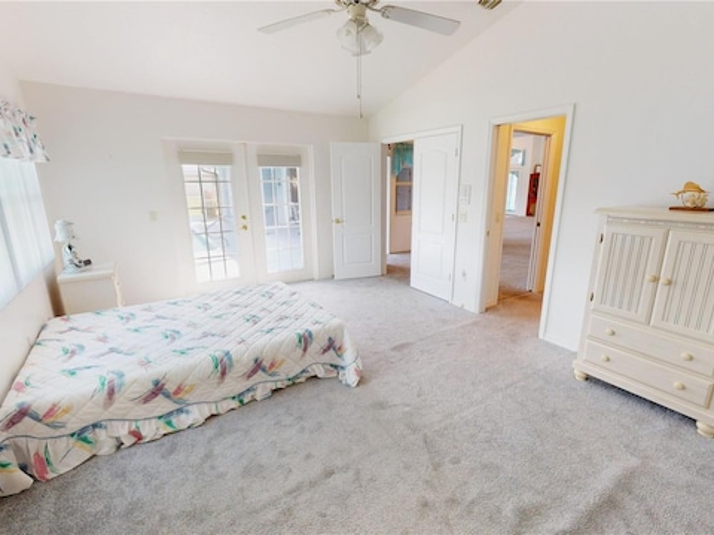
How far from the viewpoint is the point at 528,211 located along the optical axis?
35.3 feet

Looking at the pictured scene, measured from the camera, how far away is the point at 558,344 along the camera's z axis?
3056mm

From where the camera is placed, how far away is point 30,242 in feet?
9.57

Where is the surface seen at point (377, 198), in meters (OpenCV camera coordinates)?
(0.29, -0.96, 5.00)

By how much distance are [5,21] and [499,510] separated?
4.16 m

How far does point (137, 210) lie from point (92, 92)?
1.14m

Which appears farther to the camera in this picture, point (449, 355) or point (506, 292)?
point (506, 292)

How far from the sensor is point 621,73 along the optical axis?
93.9 inches

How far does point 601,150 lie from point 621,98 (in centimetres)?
35

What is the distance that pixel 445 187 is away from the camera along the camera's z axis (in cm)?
394

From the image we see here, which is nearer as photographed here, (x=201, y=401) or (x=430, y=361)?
(x=201, y=401)

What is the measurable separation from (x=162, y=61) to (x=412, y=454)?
360 centimetres

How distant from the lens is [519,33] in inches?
115

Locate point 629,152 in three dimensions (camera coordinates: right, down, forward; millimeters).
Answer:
(1913, -805, 2424)

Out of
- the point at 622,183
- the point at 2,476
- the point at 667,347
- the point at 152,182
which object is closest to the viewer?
the point at 2,476

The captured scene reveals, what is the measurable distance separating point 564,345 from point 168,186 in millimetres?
4275

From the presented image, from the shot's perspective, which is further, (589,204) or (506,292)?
(506,292)

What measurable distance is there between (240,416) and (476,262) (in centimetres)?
264

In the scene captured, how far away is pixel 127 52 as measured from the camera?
3018 millimetres

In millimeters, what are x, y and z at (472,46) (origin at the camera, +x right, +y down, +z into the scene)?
(1091, -2071, 3333)

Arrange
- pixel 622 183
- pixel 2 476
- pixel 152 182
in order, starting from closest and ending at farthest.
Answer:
pixel 2 476 → pixel 622 183 → pixel 152 182

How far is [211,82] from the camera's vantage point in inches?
141

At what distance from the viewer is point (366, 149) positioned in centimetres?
481
